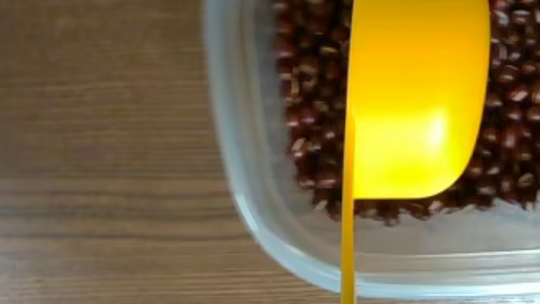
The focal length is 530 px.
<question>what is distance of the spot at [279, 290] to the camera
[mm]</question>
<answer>240mm, roughly.</answer>
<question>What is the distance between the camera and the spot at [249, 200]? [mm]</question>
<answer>The depth is 146mm.</answer>
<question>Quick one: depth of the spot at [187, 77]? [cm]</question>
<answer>About 21.6cm from the camera.</answer>
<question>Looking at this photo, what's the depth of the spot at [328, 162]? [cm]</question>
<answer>Close to 16.8cm.</answer>
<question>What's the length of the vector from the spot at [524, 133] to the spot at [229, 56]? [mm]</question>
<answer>It comes to 99mm.</answer>
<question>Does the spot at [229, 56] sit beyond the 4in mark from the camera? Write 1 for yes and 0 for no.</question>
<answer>1</answer>
